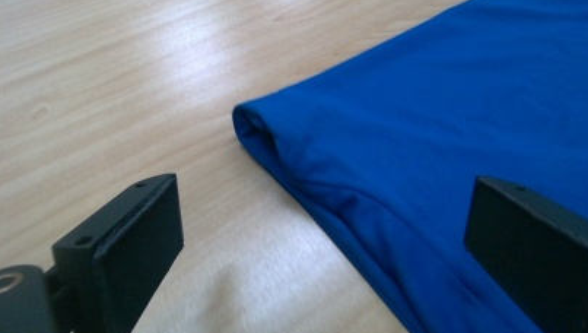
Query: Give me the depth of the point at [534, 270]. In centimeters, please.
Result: 6.8 cm.
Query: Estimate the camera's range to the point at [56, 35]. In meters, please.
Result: 0.221 m.
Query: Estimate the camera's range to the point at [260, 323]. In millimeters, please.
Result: 116 mm.
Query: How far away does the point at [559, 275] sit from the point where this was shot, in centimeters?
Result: 6.2 cm.
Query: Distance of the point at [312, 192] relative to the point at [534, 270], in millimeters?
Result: 85 mm.
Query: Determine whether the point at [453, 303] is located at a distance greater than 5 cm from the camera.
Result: Yep.
